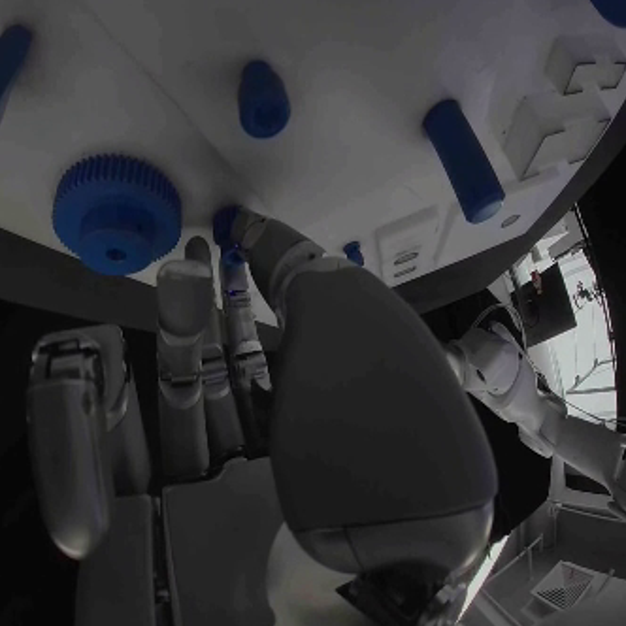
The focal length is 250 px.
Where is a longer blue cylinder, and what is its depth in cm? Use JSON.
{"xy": [464, 161], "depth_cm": 7.0}
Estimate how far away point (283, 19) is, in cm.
4.7
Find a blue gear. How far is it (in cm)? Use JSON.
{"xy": [117, 210], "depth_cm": 8.4}
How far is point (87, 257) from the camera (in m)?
0.09
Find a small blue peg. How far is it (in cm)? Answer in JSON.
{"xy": [227, 219], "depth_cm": 12.4}
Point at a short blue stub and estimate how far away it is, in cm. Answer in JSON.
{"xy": [261, 100], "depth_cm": 5.3}
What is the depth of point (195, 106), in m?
0.06
